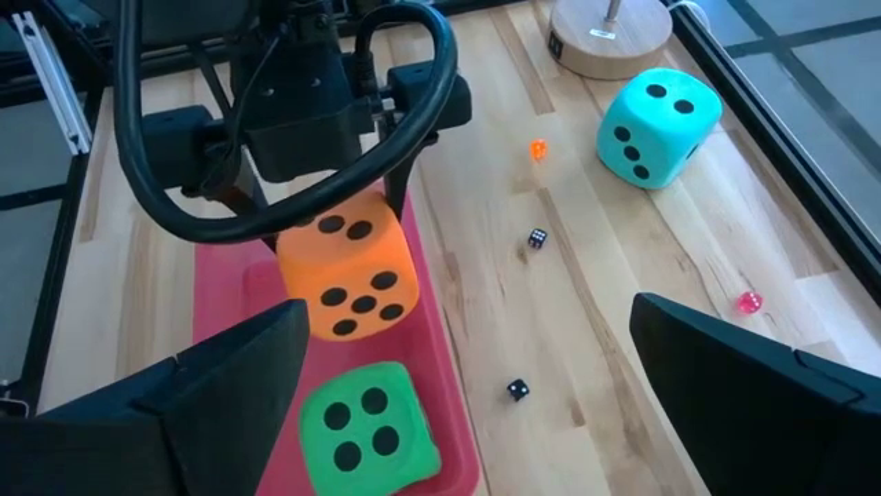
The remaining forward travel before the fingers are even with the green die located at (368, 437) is 12.6 cm.
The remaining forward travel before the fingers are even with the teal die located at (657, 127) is 30.4 cm.
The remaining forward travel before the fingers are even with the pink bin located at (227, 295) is 27.6 cm.
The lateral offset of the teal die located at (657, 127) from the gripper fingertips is 18.0 cm right.
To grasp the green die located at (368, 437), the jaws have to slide left.
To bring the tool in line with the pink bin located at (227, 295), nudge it left.
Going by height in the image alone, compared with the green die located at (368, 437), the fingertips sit higher.
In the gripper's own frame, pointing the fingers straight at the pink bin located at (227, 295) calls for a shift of 20.5 cm left and 13.2 cm down.
